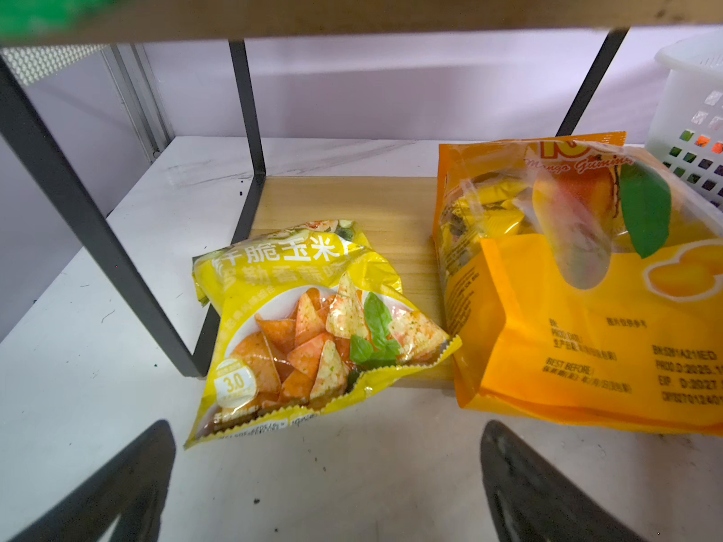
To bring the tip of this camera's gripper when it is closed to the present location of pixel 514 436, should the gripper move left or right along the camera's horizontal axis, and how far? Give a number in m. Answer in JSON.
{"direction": "right", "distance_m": 0.051}

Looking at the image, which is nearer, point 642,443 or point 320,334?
point 320,334

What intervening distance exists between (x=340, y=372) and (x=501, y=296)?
0.08 m

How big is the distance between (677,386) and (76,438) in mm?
285

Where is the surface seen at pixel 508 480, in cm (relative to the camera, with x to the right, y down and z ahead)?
(3.8, 5.2, 8.6)

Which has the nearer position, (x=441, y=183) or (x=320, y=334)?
(x=320, y=334)

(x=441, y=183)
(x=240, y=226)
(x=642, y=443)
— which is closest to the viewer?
(x=642, y=443)

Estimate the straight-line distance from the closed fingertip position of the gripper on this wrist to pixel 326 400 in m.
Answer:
0.04

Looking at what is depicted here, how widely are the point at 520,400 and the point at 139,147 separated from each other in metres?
0.46

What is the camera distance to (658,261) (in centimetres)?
15.8

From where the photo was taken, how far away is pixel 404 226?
0.28 m

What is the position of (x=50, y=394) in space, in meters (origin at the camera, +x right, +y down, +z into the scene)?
(-0.190, 0.071, 0.168)

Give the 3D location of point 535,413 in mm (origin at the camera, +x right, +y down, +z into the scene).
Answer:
(70, 54, 133)

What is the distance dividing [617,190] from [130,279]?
0.772ft

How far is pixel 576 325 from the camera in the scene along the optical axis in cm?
13.6

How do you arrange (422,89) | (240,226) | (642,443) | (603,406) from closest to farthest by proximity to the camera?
(603,406) → (642,443) → (240,226) → (422,89)

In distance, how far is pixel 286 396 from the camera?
130 millimetres

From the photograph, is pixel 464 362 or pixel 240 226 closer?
pixel 464 362

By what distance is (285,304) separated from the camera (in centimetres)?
13.8

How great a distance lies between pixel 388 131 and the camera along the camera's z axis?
0.41 meters

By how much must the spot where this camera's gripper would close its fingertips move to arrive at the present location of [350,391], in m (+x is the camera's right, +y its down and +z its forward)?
(0.005, 0.002, 0.048)

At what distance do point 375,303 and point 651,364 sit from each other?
114 millimetres

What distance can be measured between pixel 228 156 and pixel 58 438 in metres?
0.30

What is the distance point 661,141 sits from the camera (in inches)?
11.21

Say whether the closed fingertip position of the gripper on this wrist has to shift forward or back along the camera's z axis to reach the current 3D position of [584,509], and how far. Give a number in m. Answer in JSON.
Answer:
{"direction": "back", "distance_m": 0.028}

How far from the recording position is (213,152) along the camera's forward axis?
0.36 meters

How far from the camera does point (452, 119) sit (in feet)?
1.32
